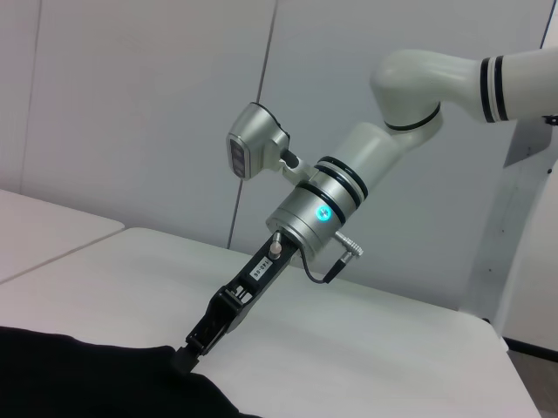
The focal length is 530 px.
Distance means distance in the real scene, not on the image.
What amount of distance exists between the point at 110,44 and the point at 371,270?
53.9 centimetres

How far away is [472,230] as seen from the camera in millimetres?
799

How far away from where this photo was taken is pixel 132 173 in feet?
2.868

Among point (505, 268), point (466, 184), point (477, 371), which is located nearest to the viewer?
point (477, 371)

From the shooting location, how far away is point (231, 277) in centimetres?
72.8

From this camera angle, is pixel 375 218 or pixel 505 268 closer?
pixel 375 218

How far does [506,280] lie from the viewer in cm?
200.4

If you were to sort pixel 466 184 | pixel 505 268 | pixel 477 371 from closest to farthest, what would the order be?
1. pixel 477 371
2. pixel 466 184
3. pixel 505 268

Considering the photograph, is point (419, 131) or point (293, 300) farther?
point (293, 300)

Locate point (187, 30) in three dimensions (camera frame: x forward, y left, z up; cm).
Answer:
(81.1, 12.9, 27.6)

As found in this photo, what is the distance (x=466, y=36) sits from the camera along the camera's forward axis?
754 millimetres

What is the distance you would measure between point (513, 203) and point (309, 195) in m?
1.695

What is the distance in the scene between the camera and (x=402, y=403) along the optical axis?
1.648 ft

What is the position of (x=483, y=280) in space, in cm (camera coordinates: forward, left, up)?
(201.5, -79.2, -26.1)

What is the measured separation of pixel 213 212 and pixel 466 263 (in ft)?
1.319

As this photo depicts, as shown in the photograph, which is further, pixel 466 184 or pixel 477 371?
pixel 466 184

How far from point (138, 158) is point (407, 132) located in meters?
0.495

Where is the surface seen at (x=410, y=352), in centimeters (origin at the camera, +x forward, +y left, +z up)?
(61.4, -15.8, -16.2)

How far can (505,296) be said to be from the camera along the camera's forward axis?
2.019 meters

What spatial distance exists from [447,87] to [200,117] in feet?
1.486

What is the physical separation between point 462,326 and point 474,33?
1.339ft

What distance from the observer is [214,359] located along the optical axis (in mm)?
508

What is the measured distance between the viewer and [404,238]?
816mm
